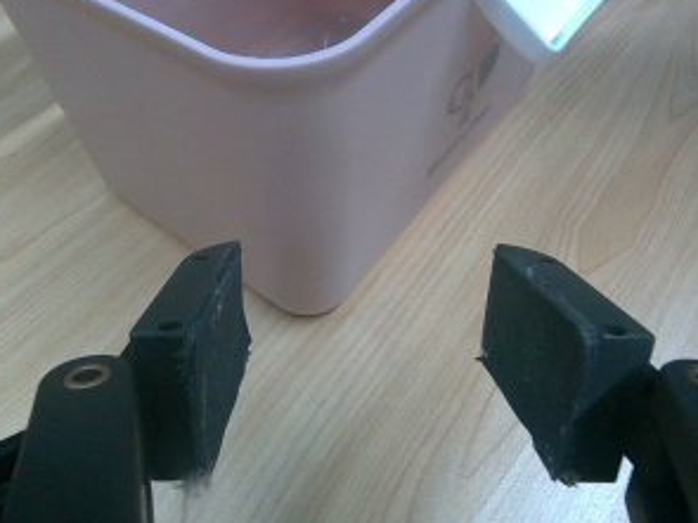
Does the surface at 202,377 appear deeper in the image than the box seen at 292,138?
no
